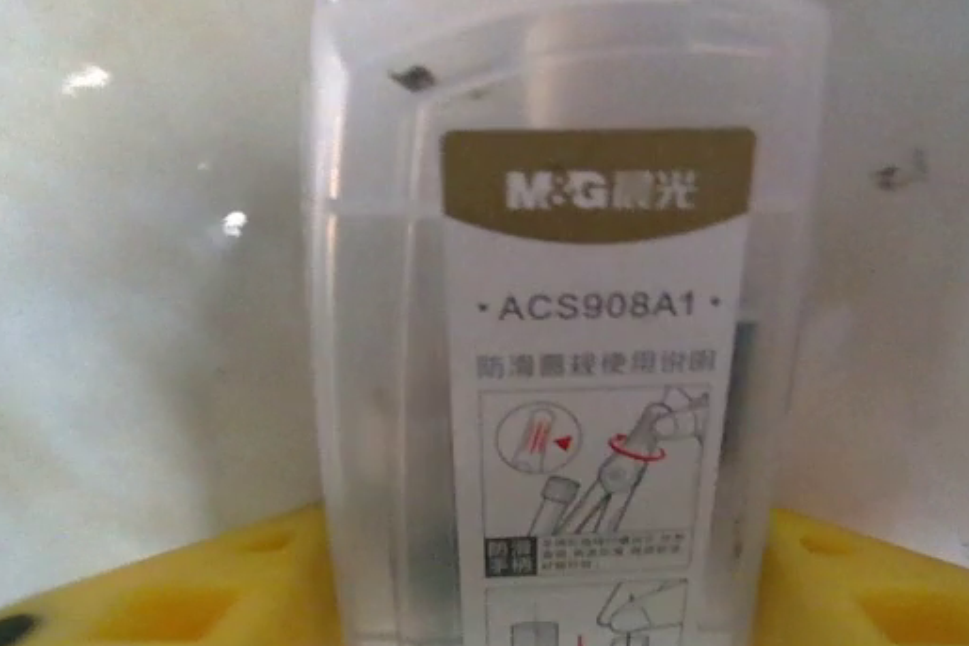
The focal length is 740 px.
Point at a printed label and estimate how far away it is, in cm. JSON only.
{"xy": [595, 243], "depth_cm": 6.2}
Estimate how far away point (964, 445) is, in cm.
9.2
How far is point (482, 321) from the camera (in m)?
0.06
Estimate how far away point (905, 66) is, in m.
0.07
